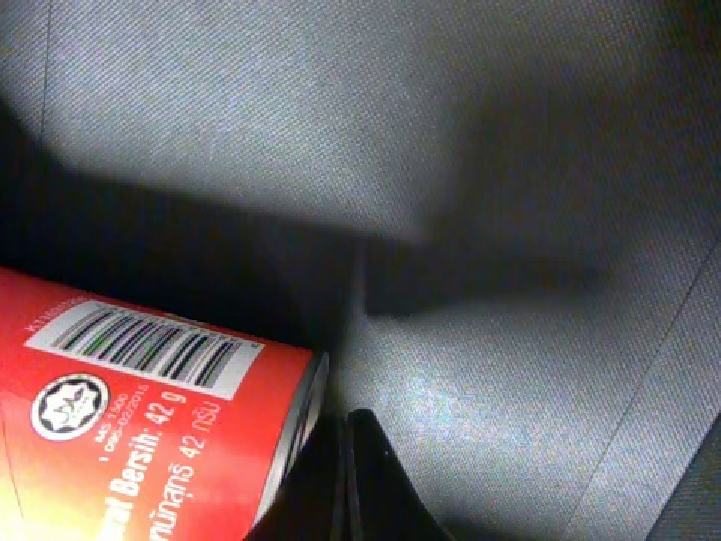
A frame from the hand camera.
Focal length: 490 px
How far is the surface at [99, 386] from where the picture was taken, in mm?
78
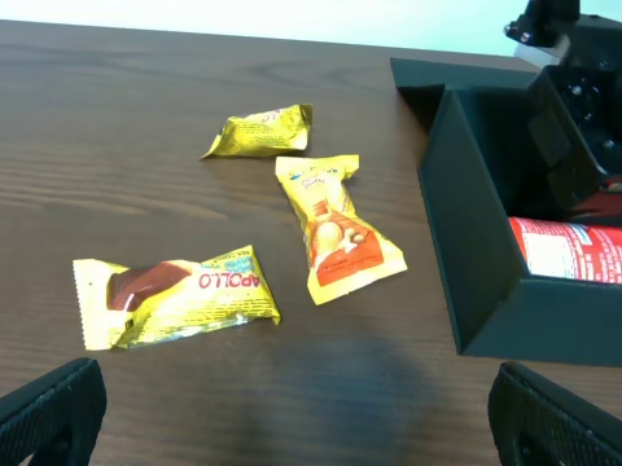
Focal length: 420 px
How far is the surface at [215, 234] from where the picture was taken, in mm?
304
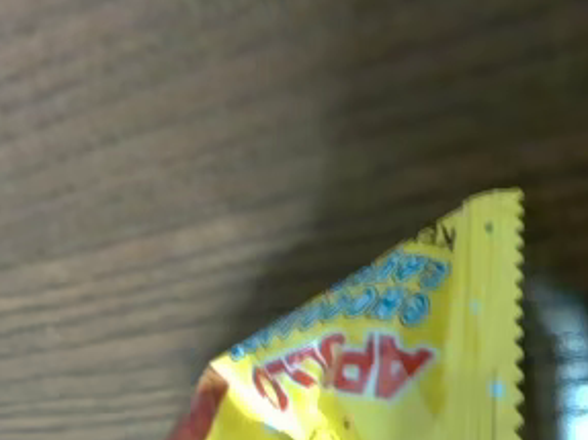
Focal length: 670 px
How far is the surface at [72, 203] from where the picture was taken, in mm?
145
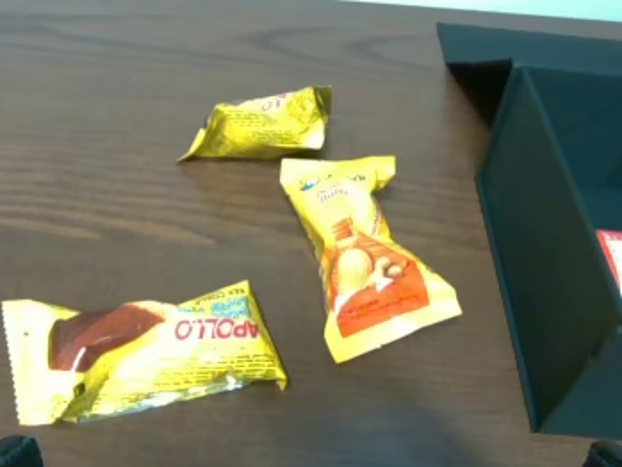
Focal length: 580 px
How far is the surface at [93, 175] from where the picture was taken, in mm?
355
